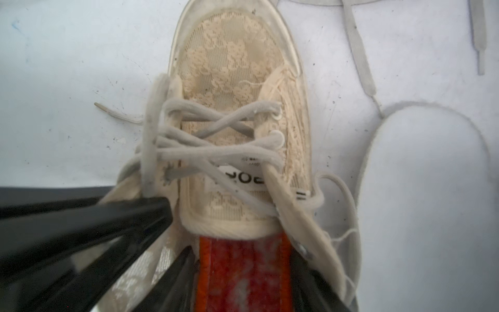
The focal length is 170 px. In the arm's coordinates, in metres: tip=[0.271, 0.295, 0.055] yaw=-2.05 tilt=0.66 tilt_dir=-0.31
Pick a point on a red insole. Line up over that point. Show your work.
Red insole: at (243, 276)
Where the gripper would land: (244, 255)
Offset right in the picture ≈ 0.000 m
Offset up in the picture ≈ -0.010 m
Picture right, in the arm's axes = (cos(yaw), sin(yaw)) = (cos(-2.05), sin(-2.05)) = (-0.461, -0.887)
Picture up, in the arm's axes = (-sin(yaw), cos(yaw)) = (0.887, -0.461)
Move = offset right × picture right + offset up × picture up = 0.000 × (-0.461, -0.887) + (-0.010) × (0.887, -0.461) = (-0.009, 0.005) m
Target = tip + move = (0.271, 0.295) + (-0.009, 0.005) = (0.262, 0.300) m
Distance to move = √((-0.009)² + 0.005²) = 0.010 m
Lined up already (within 0.02 m)? 0.010 < 0.02, so yes
